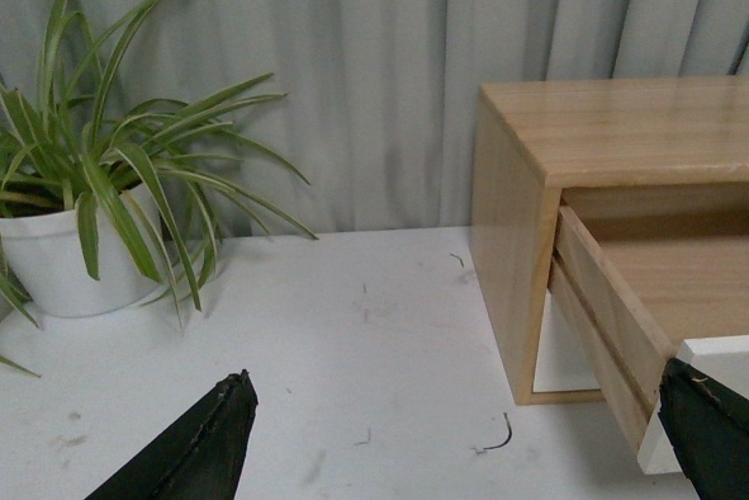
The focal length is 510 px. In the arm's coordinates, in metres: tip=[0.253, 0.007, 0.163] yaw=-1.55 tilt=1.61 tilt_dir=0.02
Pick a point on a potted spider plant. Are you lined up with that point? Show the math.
Potted spider plant: pixel (80, 218)
Where the gripper would land if lowered vertically: below the picture
Gap right in the picture ≈ -0.260 m
Gap up in the picture ≈ 0.295 m
Picture right, in the arm's axes = (cos(yaw), sin(yaw)) = (cos(-1.55), sin(-1.55)) = (0.021, -1.000)
Picture up, in the arm's axes = (-sin(yaw), cos(yaw)) = (1.000, 0.021)
Move = gap right × picture right + gap up × picture up = -0.260 × (0.021, -1.000) + 0.295 × (1.000, 0.021) = (0.290, 0.266) m
Goal = tip + move = (0.253, 0.007) + (0.290, 0.266) = (0.543, 0.273) m
Length of the move = √(0.290² + 0.266²) = 0.394 m
Lined up (within 0.02 m)? 0.394 ≥ 0.02, so no
